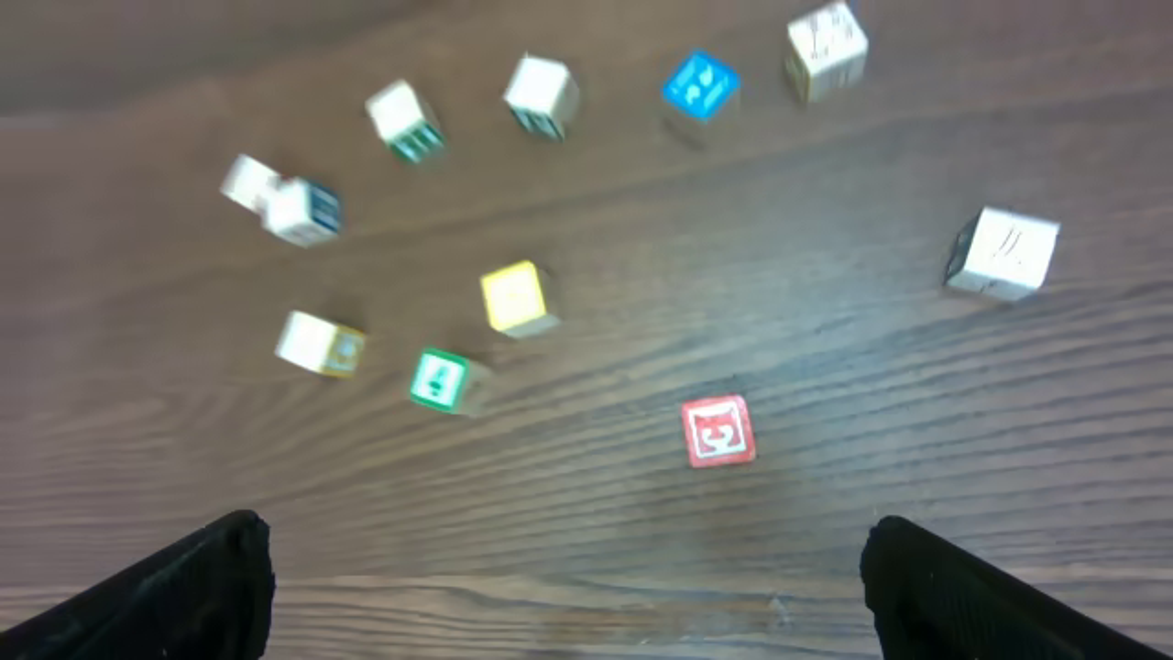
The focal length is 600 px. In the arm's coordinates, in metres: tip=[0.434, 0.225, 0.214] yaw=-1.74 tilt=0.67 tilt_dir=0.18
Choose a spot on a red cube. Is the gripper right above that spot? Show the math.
Red cube: at (719, 431)
Going straight down, the gripper lands at: (694, 478)
Error right in the picture ≈ 0.014 m
Error up in the picture ≈ 0.023 m
Picture right, in the arm's axes = (cos(yaw), sin(yaw)) = (cos(-1.74), sin(-1.74)) = (-0.168, -0.986)
Picture up, in the arm's axes = (-sin(yaw), cos(yaw)) = (0.986, -0.168)
Move = error right × picture right + error up × picture up = 0.014 × (-0.168, -0.986) + 0.023 × (0.986, -0.168) = (0.020, -0.018) m
New position = tip + move = (0.434, 0.225) + (0.020, -0.018) = (0.454, 0.207) m
Length of the move = √(0.020² + (-0.018)²) = 0.027 m
Lined up (within 0.02 m)? 0.027 ≥ 0.02, so no
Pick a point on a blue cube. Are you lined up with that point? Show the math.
Blue cube: at (699, 83)
Going straight down, the gripper lands at: (694, 478)
Error right in the picture ≈ 0.010 m
Error up in the picture ≈ 0.203 m
Picture right, in the arm's axes = (cos(yaw), sin(yaw)) = (cos(-1.74), sin(-1.74)) = (-0.168, -0.986)
Picture up, in the arm's axes = (-sin(yaw), cos(yaw)) = (0.986, -0.168)
Move = error right × picture right + error up × picture up = 0.010 × (-0.168, -0.986) + 0.203 × (0.986, -0.168) = (0.198, -0.044) m
New position = tip + move = (0.434, 0.225) + (0.198, -0.044) = (0.632, 0.181) m
Length of the move = √(0.198² + (-0.044)²) = 0.203 m
Lined up (within 0.02 m)? 0.203 ≥ 0.02, so no
